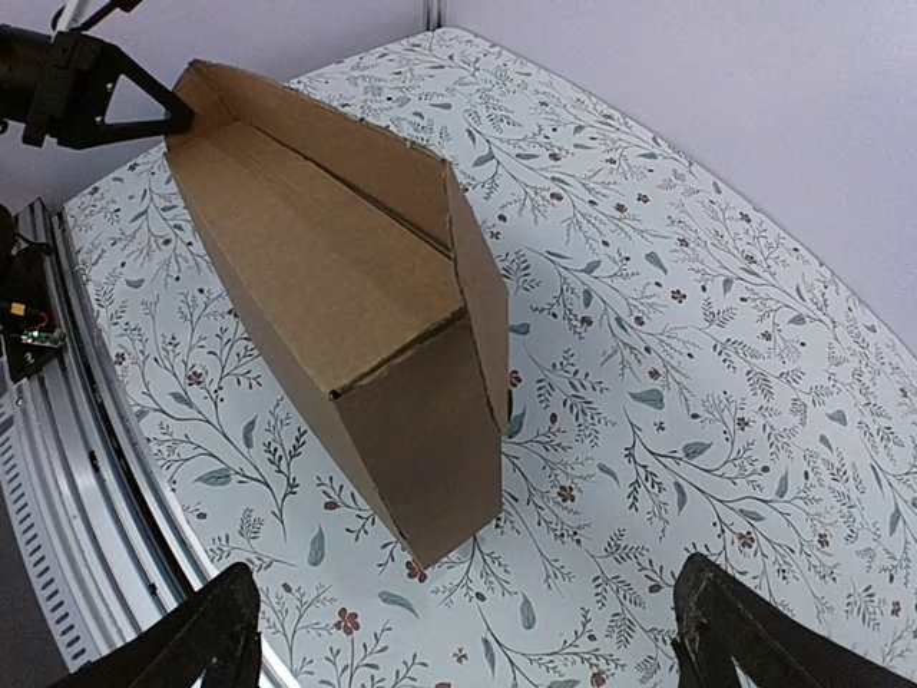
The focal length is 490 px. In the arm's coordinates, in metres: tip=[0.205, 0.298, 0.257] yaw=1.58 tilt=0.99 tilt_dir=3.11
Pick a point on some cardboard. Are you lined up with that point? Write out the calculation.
Cardboard: at (341, 237)
Where the gripper would land if lowered vertically: (448, 609)
Error right in the image ≈ -0.044 m
Error up in the image ≈ 0.126 m
Image right, in the arm's axes = (cos(yaw), sin(yaw)) = (cos(1.58), sin(1.58)) = (-0.009, 1.000)
Image up, in the arm's axes = (-sin(yaw), cos(yaw)) = (-1.000, -0.009)
Move = error right × image right + error up × image up = -0.044 × (-0.009, 1.000) + 0.126 × (-1.000, -0.009) = (-0.126, -0.045) m
New position = tip + move = (0.205, 0.298) + (-0.126, -0.045) = (0.079, 0.253) m
Length of the move = √((-0.126)² + (-0.045)²) = 0.134 m
Lined up (within 0.02 m)? 0.134 ≥ 0.02, so no
